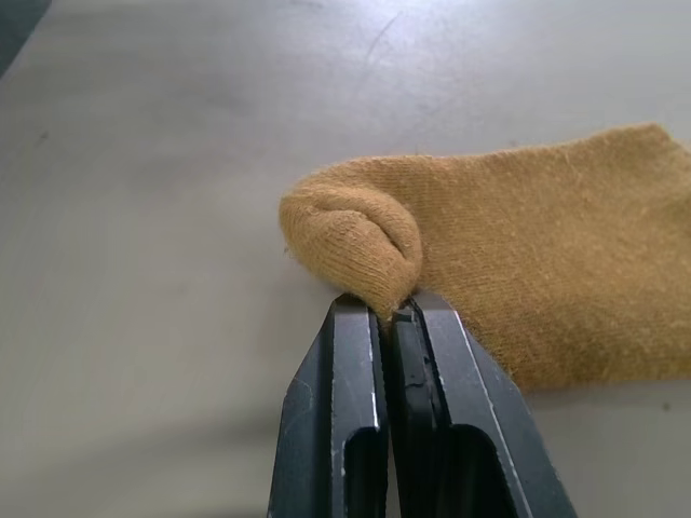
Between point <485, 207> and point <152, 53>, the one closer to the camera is point <485, 207>.
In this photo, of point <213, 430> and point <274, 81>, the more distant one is point <274, 81>.
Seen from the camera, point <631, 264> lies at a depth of 10.4 centimeters.
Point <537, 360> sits 9.1 centimeters from the camera.
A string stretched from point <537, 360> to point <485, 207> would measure 4.5 centimeters.
